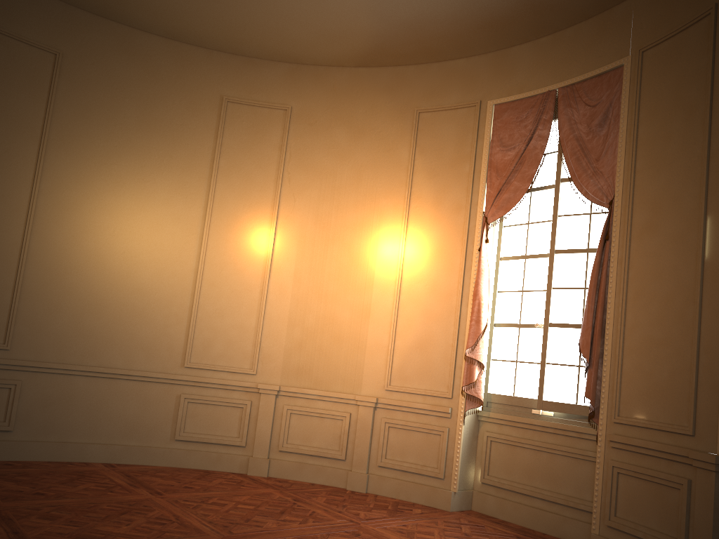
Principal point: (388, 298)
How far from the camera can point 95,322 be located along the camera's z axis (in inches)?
234

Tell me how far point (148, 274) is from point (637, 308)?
14.7 feet

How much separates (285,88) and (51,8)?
2.25 metres

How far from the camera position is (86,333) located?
5.90 meters

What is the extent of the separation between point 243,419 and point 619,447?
11.7ft

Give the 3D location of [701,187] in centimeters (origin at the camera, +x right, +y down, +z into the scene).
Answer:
(202, -71, 402)

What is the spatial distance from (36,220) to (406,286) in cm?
347

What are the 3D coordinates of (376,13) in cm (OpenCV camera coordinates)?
(-11, -252, 551)

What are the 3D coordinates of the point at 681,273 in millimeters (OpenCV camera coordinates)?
(1919, -163, 4076)

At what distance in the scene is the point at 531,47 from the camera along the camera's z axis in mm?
5654

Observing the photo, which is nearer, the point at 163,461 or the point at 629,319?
the point at 629,319

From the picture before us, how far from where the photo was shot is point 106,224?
6021 millimetres

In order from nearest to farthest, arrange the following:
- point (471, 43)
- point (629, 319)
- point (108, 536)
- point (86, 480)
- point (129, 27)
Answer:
1. point (108, 536)
2. point (629, 319)
3. point (86, 480)
4. point (471, 43)
5. point (129, 27)

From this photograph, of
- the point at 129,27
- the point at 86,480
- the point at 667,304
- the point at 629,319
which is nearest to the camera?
the point at 667,304

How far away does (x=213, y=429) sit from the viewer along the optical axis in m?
6.15

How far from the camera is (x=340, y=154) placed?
6436mm

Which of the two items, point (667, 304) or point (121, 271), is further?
point (121, 271)

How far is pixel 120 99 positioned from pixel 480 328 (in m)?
4.16

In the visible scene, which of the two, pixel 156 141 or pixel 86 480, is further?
pixel 156 141

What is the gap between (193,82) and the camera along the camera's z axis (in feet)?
21.1

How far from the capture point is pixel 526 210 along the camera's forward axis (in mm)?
5687

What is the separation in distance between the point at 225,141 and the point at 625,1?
394 centimetres

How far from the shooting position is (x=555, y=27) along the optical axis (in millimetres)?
5423
